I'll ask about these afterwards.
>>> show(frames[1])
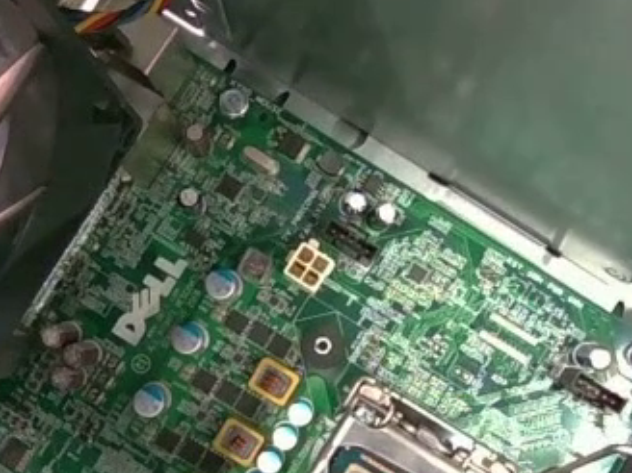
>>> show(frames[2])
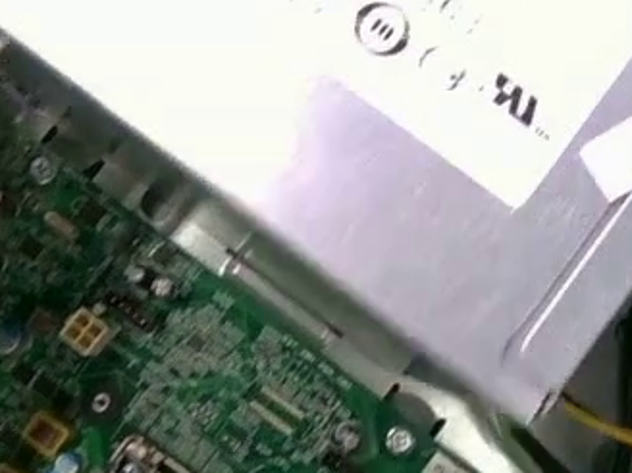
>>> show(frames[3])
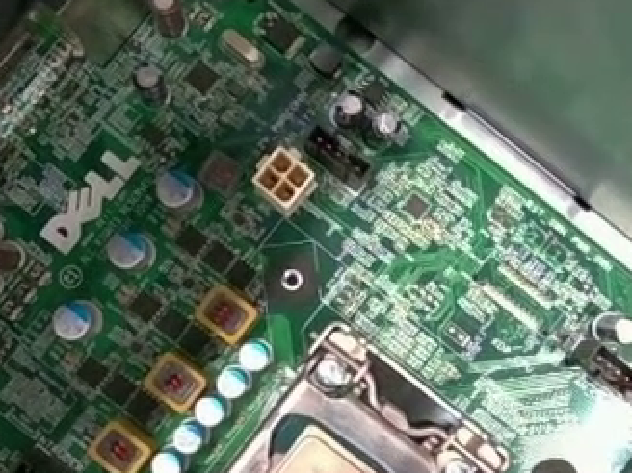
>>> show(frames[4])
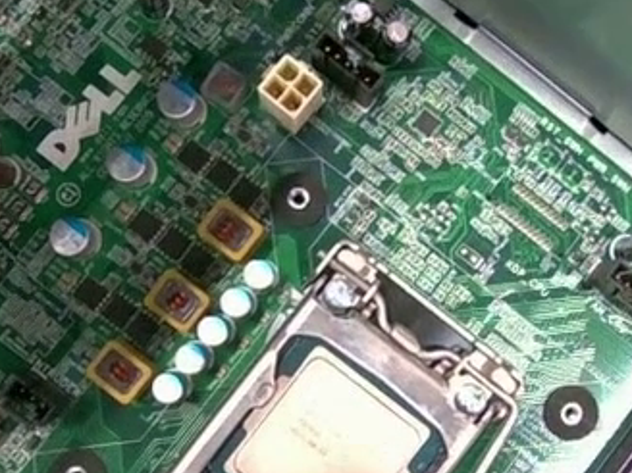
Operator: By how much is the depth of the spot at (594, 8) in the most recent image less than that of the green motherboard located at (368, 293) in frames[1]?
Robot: 0.065 m
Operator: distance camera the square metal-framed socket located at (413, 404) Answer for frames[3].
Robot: around 0.168 m
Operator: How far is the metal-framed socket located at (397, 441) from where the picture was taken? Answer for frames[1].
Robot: around 0.198 m
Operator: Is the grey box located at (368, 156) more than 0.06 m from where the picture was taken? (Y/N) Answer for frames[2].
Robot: Y
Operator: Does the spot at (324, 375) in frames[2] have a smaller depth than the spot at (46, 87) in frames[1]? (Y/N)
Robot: N
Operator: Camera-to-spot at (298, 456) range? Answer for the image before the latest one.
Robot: around 0.161 m
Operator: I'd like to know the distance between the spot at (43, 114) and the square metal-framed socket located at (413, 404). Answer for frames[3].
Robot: around 0.105 m
